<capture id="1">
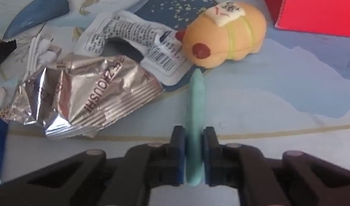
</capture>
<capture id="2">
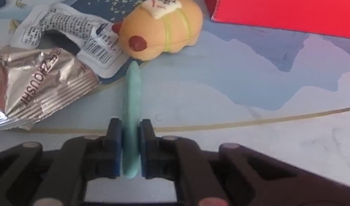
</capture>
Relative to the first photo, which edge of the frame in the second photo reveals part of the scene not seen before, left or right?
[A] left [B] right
B
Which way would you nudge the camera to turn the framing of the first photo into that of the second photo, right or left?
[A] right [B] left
A
